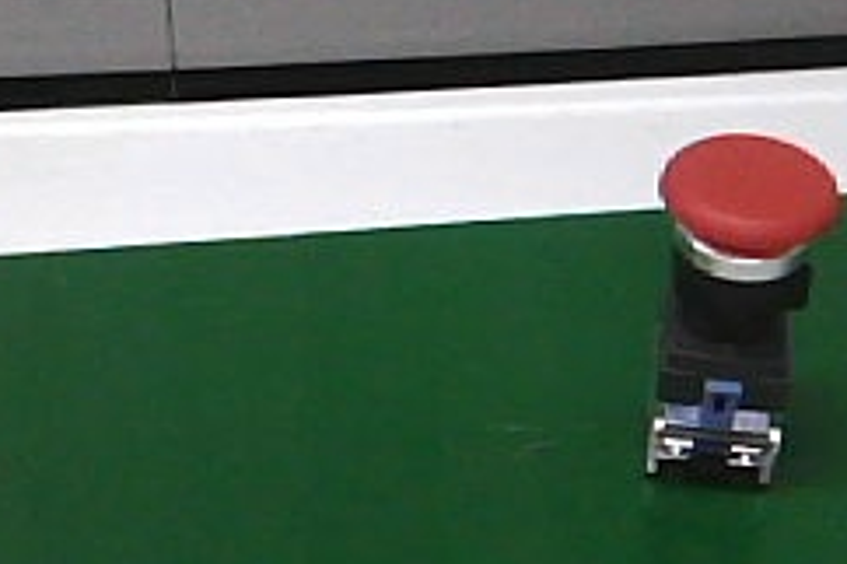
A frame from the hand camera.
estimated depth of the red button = 0.353 m.
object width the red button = 0.037 m.
